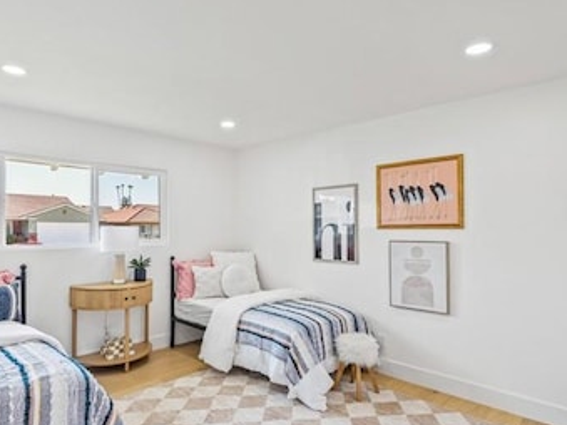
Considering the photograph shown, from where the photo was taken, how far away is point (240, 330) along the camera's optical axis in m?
3.34

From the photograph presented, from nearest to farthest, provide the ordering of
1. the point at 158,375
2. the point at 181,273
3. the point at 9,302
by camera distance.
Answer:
the point at 9,302 → the point at 158,375 → the point at 181,273

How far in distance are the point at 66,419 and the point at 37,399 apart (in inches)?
6.0

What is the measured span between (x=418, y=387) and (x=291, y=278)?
63.7 inches

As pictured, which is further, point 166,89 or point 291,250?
point 291,250

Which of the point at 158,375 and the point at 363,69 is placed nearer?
the point at 363,69

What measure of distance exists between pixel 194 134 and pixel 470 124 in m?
2.57

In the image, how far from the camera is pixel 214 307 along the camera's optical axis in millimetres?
3691

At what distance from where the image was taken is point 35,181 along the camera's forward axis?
11.1ft

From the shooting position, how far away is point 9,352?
1892 millimetres

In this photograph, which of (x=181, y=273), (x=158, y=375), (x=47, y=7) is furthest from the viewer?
(x=181, y=273)

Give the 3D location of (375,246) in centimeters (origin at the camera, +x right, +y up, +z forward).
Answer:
(81, -33, 364)

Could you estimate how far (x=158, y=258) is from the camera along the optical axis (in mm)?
4159

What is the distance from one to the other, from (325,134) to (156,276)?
230cm

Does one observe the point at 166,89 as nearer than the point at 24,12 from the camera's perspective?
No

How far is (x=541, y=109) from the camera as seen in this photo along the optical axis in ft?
9.30

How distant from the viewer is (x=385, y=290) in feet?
11.6

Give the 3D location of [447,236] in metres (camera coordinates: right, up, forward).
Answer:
(1.27, -0.21, 3.22)

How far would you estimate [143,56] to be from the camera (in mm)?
2294

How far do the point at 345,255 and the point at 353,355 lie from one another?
3.50 ft

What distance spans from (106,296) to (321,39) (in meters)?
2.68

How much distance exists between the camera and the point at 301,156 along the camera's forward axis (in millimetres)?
4245

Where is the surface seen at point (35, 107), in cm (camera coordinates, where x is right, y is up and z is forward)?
(-208, 86, 322)
